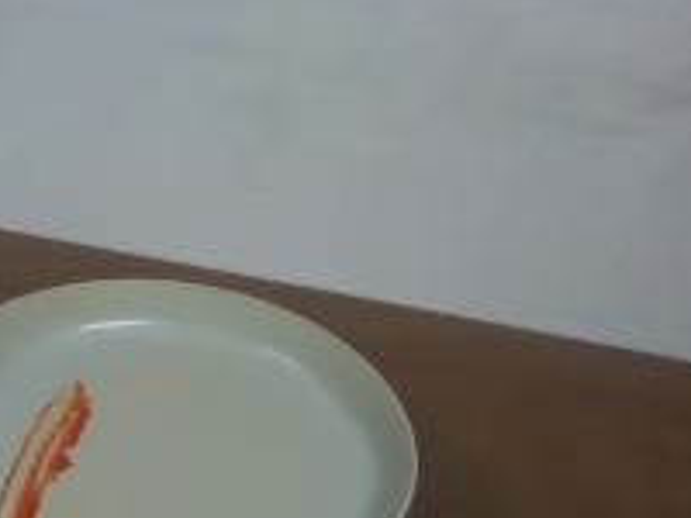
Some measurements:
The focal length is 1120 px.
### Camera-to-pixel [665, 205] range?
Around 0.600 m

### What's the z-distance of pixel [399, 53] from the camera?
Around 0.583 m

### Is pixel [340, 233] at a shallower depth than pixel [184, 364]? Yes or no?
No

